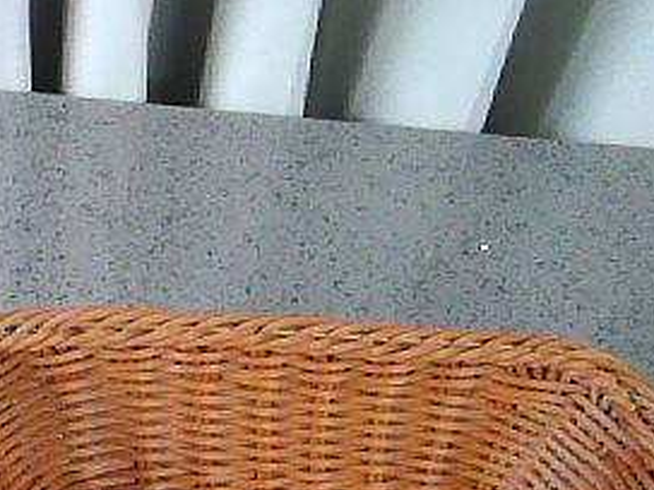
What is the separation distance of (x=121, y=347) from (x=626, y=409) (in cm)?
16.6

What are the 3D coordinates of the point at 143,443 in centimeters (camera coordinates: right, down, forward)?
(-6.2, 6.7, 39.4)

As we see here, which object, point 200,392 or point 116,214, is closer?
point 200,392

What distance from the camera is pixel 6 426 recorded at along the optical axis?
1.218 feet

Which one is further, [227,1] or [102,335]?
[227,1]

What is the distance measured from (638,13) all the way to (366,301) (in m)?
0.203

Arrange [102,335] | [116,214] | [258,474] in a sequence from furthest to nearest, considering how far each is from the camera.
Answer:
[116,214], [258,474], [102,335]

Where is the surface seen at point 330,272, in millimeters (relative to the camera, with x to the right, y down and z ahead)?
(1, 12, 516)

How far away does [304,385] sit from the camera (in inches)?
15.46

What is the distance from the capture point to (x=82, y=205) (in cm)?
51.7

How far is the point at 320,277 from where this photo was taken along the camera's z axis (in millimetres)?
512

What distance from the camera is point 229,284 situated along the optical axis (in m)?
0.499

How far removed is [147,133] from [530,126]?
213 millimetres

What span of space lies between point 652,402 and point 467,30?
0.234 metres

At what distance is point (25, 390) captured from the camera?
374mm

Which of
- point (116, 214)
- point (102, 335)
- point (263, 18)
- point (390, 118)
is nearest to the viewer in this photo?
point (102, 335)

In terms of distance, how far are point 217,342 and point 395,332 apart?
2.44 inches

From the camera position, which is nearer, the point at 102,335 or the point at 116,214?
the point at 102,335

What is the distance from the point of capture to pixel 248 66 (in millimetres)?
582

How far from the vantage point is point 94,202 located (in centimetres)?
52.0

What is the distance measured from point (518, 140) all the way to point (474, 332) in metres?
0.225

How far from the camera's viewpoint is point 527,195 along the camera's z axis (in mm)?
582

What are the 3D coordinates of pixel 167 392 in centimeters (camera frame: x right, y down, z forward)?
(-5.3, 4.9, 38.6)
